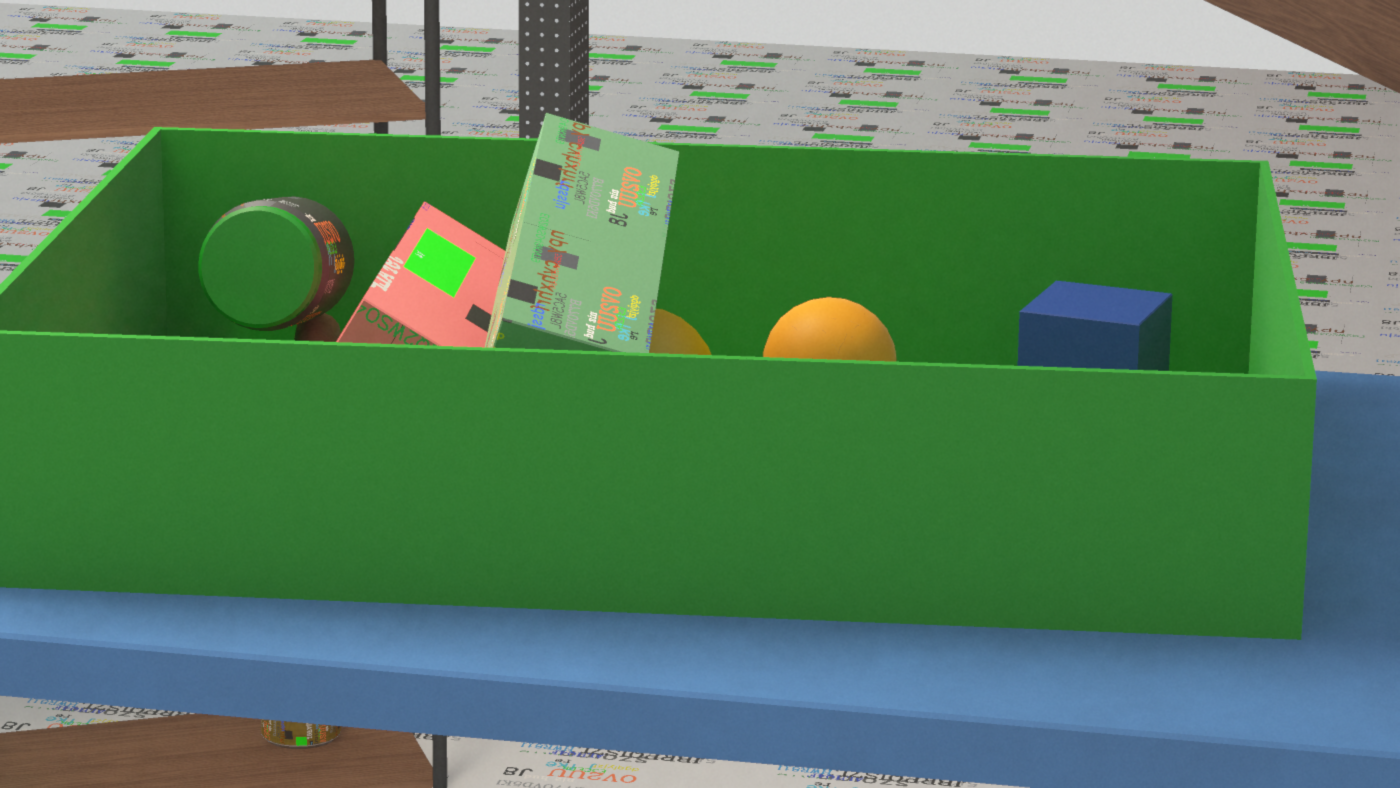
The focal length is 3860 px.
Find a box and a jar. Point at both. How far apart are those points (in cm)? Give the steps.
Box: at (585, 243), depth ≈ 181.8 cm
Jar: at (276, 263), depth ≈ 196.2 cm
Difference across the image ≈ 16.2 cm
Depth difference = 196.2 - 181.8 = 14.4 cm
Straight-line distance = √(difference across the image² + depth difference²) = √(16.2² + 14.4²) = 21.7 cm
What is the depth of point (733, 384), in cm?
168.7
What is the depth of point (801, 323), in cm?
194.3
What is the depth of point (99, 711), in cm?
366.3
